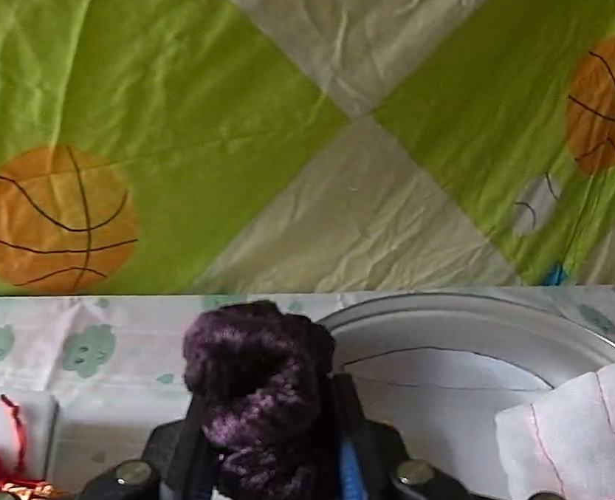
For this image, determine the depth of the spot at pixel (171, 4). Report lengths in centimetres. I'd say 26.9 cm.
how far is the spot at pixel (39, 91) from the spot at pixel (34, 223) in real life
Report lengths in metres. Estimated: 0.108 m.
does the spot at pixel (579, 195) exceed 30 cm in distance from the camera Yes.
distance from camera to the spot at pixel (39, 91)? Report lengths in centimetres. Its depth is about 27.1 cm.
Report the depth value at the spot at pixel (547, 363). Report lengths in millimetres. Close to 300 mm.
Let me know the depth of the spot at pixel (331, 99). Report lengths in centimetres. Close to 33.2 cm.
